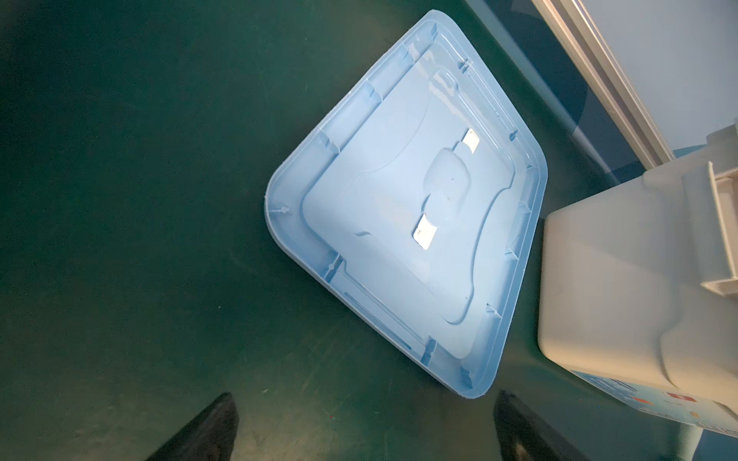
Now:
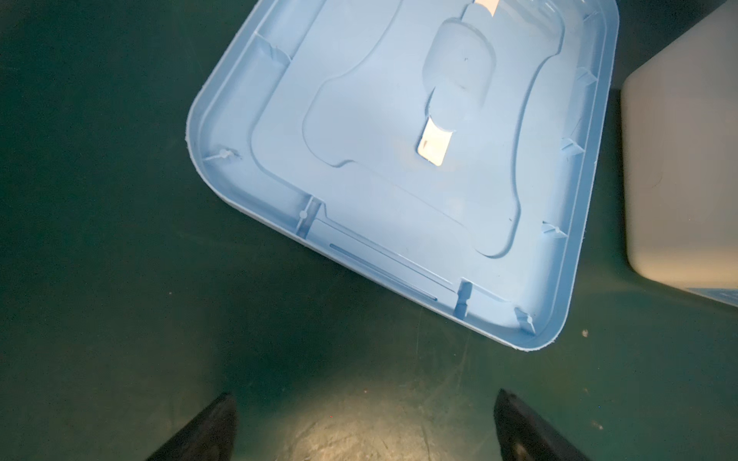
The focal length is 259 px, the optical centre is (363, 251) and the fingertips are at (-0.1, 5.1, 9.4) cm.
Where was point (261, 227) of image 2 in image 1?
[296, 269]
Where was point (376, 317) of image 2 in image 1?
[365, 354]
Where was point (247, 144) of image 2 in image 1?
[298, 205]
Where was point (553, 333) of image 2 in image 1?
[484, 388]
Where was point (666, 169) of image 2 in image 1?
[564, 286]
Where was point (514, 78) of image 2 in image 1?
[480, 198]
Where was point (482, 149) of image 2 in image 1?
[455, 243]
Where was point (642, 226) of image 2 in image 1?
[548, 320]
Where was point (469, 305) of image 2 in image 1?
[431, 357]
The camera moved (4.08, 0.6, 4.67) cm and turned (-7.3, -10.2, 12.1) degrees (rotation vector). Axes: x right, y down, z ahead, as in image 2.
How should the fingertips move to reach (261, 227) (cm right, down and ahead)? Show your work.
Same point in image 1: (296, 269)
Lens distortion: small
Corrected for the turn = (296, 269) rotated by (7.3, 10.2, -12.1) degrees = (345, 245)
Shift in x = 345 - 261 = 84 px
Pixels from centre = 345 - 363 = -18 px
Depth = (focal length * move right - pixels from centre * move ahead) / shift = (259 * 4.08 - (-18) * 4.67) / 84 = (1056.72 - (-84.06)) / 84 = 1140.78 / 84 = 13.6 cm
Right of the camera = (x - centre x) * depth / focal length = (261 - 363) * 13.6 / 259 = -5.4 cm
Down from the camera = (y - centre y) * depth / focal length = (227 - 251) * 13.6 / 259 = -1.3 cm
Offset = (right, down, depth) - fingertips = (-5.4, -1.3, 13.6) - (-0.1, 5.1, 9.4) = (-5.3, -6.4, 4.2) cm
Between the fingers? no
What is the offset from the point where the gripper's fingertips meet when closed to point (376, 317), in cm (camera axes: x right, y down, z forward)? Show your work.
Same point in image 1: (365, 354)
Lens distortion: small
Corrected for the turn = (365, 354) rotated by (7.3, 10.2, -12.1) degrees = (428, 312)
Shift in x = 428 - 376 = 52 px
Pixels from centre = 428 - 363 = 65 px
Depth = (focal length * move right - pixels from centre * move ahead) / shift = (259 * 4.08 - 65 * 4.67) / 52 = (1056.72 - 303.55) / 52 = 753.17 / 52 = 14.5 cm
Right of the camera ~ 0.7 cm
Down from the camera ~ 3.4 cm
Offset = (right, down, depth) - fingertips = (0.7, 3.4, 14.5) - (-0.1, 5.1, 9.4) = (0.8, -1.7, 5.1) cm
Between the fingers? no
